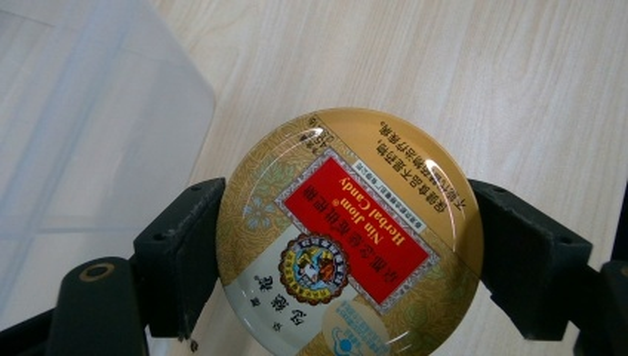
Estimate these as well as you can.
<question>Is the measured width of the red label below 3.5 cm?</question>
<answer>yes</answer>
<question>How must the round candy tin seen at (350, 242) translate in the camera frame (left/right, up/down, forward/back) to arrive where the red label seen at (332, 205) is? Measure in centimetres. A rough figure will do. Positive means right and up and forward.</question>
<answer>0, 1, 0</answer>
